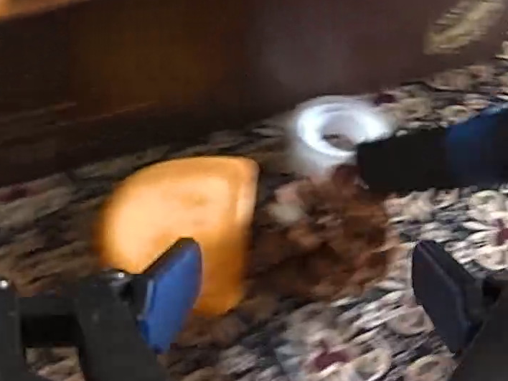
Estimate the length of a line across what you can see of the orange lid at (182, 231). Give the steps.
True size ~ 5.9 cm
Endpoints: (96, 220), (251, 240)
Size in the image = sqrt((251 - 96)**2 + (240 - 220)**2) = 156 px
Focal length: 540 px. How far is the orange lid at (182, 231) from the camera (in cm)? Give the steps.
Distance from the camera = focal length * true size / size in the image = 540 * 5.9 / 156 = 20.4 cm
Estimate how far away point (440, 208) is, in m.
0.232
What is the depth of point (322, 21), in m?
0.195
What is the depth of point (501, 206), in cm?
23.7
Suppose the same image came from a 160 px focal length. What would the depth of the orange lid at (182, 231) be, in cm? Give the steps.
Distance from the camera = focal length * true size / size in the image = 160 * 5.9 / 156 = 6.1 cm
